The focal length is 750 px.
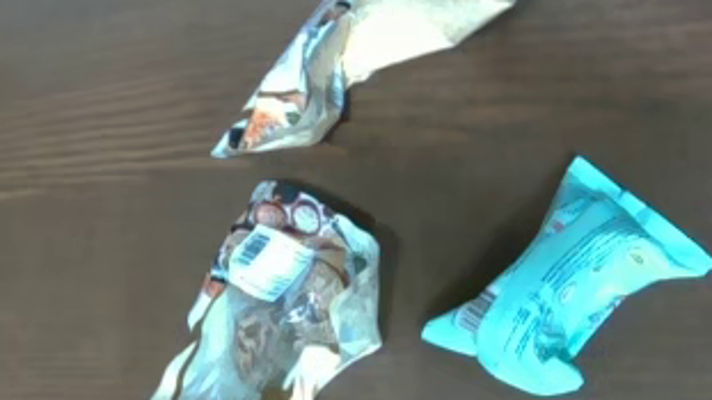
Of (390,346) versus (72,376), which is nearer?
(390,346)

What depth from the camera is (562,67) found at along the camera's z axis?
1.512 feet

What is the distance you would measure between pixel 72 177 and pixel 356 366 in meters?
0.245

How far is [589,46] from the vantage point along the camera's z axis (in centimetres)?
46.3

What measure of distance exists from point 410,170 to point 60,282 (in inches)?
9.38

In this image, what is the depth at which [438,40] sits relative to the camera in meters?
0.472

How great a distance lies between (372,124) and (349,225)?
91mm

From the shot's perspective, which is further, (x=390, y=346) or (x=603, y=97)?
(x=603, y=97)

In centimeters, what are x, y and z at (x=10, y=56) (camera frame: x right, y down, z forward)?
(-26.9, -11.3, 56.2)

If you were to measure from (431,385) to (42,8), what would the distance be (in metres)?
0.419

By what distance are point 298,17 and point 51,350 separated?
0.904 feet

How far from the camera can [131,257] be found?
0.468 meters

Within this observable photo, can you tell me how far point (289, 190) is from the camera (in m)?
0.435

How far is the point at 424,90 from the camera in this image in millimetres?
473

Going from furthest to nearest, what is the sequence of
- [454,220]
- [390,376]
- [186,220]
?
[186,220]
[454,220]
[390,376]

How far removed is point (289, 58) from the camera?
427 millimetres

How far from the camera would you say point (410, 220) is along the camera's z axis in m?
0.439

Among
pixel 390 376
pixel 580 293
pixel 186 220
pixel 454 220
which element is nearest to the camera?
pixel 580 293

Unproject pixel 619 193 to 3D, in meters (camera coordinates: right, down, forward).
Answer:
(0.133, -0.002, 0.404)

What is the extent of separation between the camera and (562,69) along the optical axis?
460 millimetres

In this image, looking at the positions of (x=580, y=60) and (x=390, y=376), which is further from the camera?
(x=580, y=60)

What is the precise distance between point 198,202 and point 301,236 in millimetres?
93

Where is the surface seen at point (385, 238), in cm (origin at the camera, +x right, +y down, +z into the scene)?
(1.6, 2.3, 43.8)
